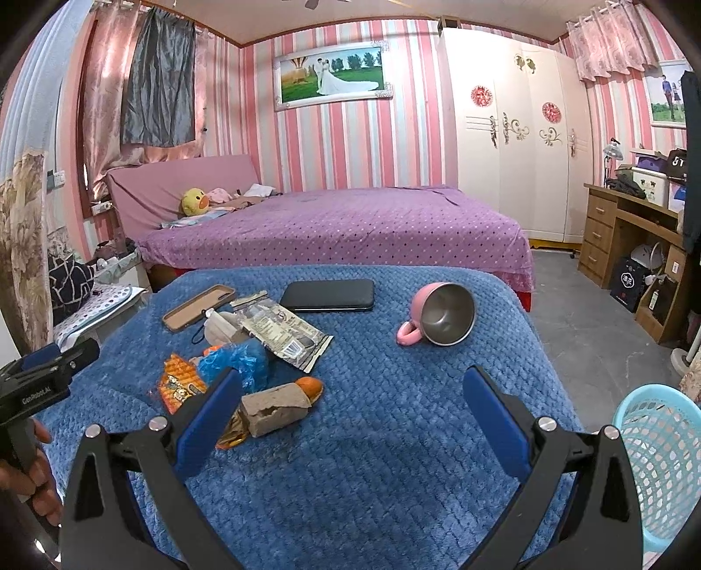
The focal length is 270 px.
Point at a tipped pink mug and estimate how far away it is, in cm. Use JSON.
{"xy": [443, 316], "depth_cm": 34.5}
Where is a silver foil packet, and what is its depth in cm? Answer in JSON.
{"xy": [285, 333], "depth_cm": 32.0}
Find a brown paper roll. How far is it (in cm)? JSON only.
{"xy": [276, 408], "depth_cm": 20.6}
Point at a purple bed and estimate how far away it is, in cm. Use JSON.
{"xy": [351, 228], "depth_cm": 107.1}
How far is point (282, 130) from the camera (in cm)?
265.2
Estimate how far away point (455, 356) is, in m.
0.299
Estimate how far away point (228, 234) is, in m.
1.194
